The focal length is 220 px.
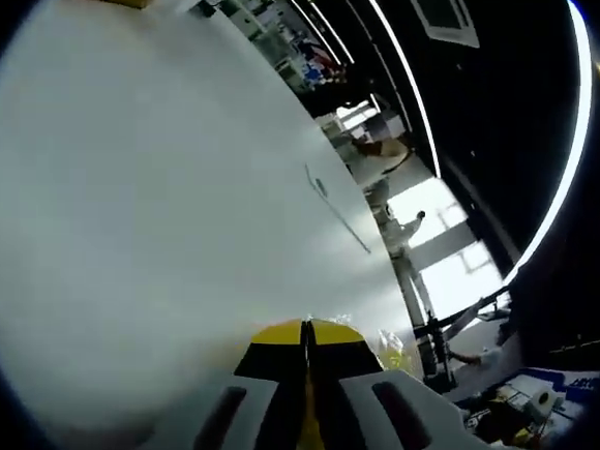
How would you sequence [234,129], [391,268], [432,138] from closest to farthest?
[234,129] → [391,268] → [432,138]

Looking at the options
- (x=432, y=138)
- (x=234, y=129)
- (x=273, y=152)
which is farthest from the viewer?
(x=432, y=138)

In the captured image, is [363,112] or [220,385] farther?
[363,112]

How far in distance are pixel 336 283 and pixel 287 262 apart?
104 mm

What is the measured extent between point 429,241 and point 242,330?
5.32m

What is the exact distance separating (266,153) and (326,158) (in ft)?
1.32

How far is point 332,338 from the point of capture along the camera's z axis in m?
0.08

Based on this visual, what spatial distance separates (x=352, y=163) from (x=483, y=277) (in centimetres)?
407.7

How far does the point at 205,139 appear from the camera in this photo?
16.1 centimetres

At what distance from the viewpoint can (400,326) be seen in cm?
53.7

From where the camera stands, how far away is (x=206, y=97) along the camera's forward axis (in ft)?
0.61

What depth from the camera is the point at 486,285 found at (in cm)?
323.7

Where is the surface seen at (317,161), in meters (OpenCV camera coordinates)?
(0.039, -0.146, 0.494)

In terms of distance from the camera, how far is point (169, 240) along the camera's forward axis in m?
0.10

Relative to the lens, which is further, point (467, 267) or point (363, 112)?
point (363, 112)

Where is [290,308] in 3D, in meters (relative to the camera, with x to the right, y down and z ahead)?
(-0.008, 0.066, 0.164)

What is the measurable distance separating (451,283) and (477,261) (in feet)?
2.68

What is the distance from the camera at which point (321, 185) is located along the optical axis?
418 mm

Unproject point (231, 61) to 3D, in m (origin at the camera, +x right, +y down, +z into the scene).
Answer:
(-0.128, -0.295, 0.302)

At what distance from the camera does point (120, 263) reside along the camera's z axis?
7.0cm

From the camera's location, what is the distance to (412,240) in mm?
4708

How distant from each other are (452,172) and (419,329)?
178.60 inches

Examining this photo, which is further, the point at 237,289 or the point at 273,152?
the point at 273,152
